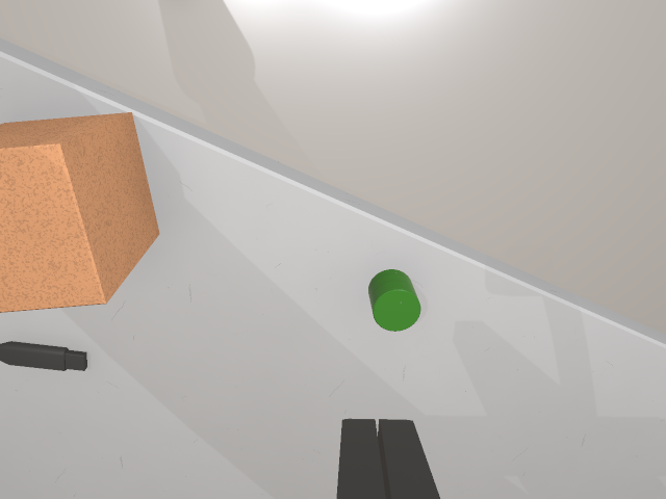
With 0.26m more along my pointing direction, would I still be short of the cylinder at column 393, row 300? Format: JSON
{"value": false}

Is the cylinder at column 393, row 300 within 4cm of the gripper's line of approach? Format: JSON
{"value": false}

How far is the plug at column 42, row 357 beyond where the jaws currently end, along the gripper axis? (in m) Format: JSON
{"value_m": 0.187}

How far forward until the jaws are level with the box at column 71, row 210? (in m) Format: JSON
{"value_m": 0.114}

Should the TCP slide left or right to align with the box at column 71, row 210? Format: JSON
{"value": "left"}

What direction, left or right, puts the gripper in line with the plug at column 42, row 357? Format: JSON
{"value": "left"}

